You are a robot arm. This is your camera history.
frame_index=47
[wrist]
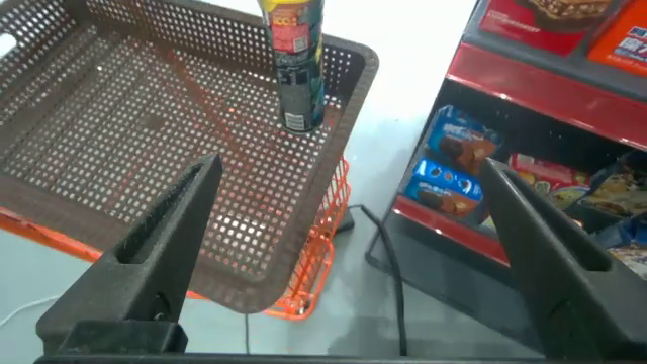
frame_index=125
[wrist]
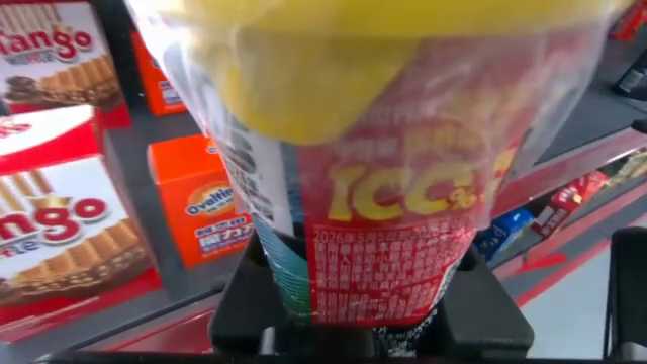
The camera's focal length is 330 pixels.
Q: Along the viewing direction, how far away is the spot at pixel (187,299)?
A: approximately 24.7 centimeters
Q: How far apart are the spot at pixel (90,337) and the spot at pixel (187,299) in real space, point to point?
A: approximately 6.3 centimeters
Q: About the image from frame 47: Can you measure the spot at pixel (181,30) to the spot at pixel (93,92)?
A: approximately 15.6 centimeters
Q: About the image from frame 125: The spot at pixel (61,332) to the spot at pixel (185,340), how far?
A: approximately 7.9 centimeters
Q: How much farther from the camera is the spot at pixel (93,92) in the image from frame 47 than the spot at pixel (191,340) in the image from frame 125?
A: 22.7 centimeters
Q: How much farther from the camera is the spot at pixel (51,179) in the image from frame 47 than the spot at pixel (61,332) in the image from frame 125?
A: 19.3 centimeters
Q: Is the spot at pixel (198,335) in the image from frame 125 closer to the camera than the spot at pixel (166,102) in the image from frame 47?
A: yes
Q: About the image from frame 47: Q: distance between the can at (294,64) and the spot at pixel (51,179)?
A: approximately 34.3 centimeters
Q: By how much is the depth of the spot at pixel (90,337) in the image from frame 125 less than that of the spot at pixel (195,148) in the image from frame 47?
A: 21.3 centimeters
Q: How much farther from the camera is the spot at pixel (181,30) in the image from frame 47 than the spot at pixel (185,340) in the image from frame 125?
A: 24.7 centimeters
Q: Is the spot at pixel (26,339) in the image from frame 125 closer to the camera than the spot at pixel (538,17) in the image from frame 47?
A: yes
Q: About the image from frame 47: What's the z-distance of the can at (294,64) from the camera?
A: approximately 33.1 centimeters
